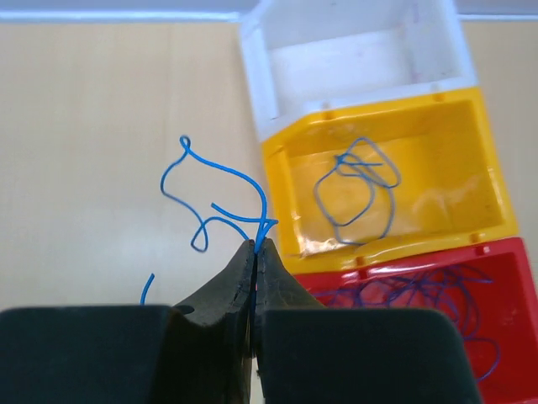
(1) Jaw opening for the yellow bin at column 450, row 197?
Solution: about 11.9cm
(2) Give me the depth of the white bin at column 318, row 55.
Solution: about 33.9cm
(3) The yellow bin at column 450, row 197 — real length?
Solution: about 17.8cm
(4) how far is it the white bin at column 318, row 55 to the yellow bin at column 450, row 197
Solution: about 19.1cm
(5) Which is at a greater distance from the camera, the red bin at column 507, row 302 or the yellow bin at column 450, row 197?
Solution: the yellow bin
